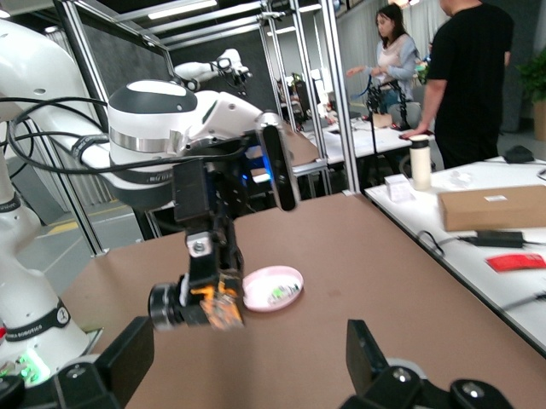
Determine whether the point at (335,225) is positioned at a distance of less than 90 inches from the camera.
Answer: Yes
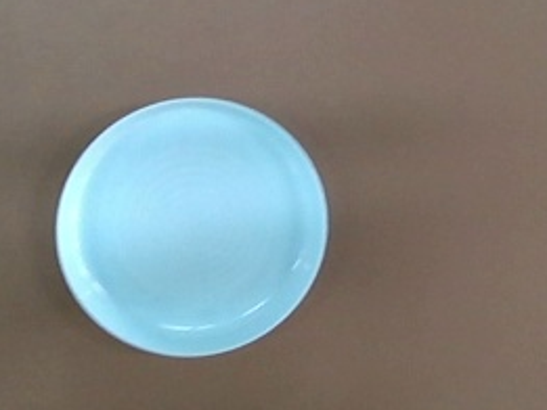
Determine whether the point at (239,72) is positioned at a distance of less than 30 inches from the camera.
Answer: Yes
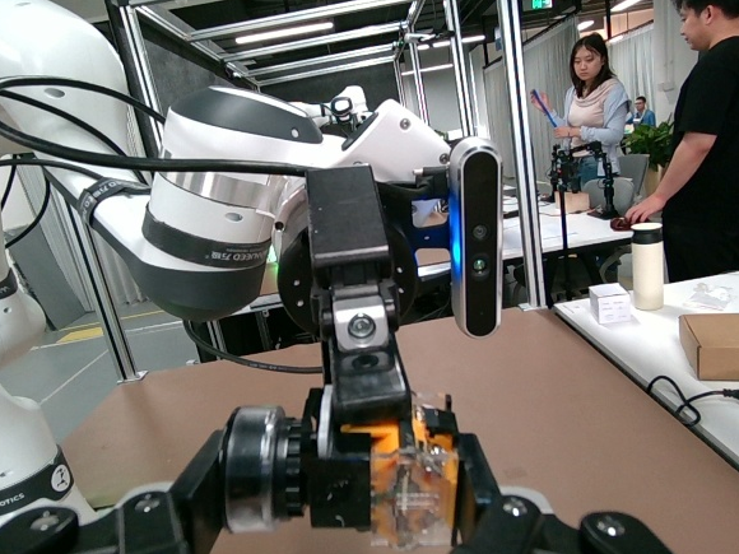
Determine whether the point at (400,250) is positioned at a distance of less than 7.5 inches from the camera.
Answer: No
